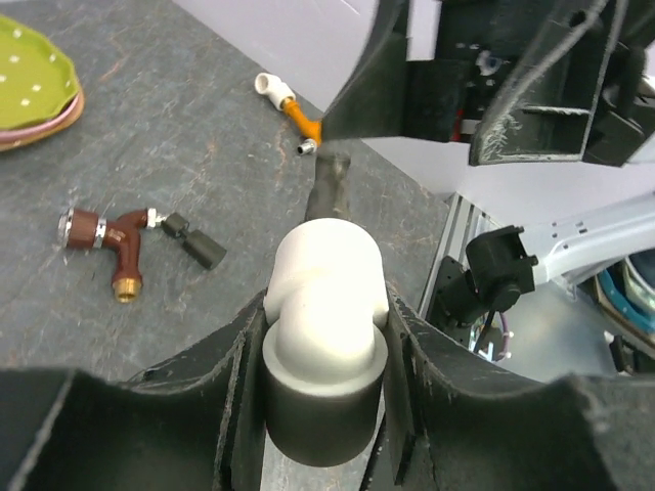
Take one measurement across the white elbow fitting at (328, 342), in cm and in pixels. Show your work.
True size ≈ 3.1 cm
Edges: (264, 341), (385, 344)
Size in the image = √((385 - 264)² + (344 - 341)²) = 121 px
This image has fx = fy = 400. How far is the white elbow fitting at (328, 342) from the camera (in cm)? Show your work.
Depth = focal length × true size / size in the image = 400 × 3.1 / 121 = 10.2 cm
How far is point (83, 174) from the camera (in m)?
0.44
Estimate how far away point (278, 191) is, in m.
0.57
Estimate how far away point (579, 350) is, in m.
0.69
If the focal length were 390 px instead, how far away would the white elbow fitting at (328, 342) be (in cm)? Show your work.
Depth = focal length × true size / size in the image = 390 × 3.1 / 121 = 10.0 cm
